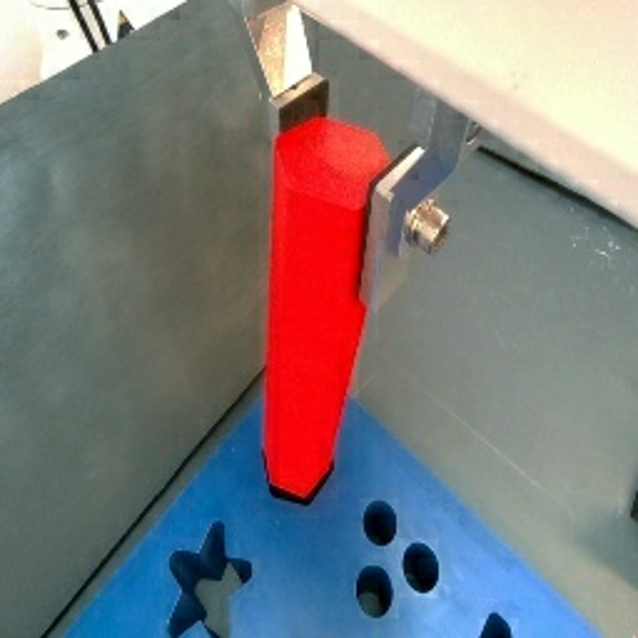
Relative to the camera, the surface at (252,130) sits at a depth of 31.9 cm.
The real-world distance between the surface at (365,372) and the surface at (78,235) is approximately 22.0 cm.
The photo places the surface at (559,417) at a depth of 29.4 cm.
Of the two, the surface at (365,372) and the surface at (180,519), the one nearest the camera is the surface at (180,519).
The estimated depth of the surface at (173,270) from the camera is 28.3 cm.
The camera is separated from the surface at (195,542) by 21.7 cm.
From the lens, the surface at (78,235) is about 25.0 cm away.
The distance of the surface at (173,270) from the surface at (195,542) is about 14.2 cm.
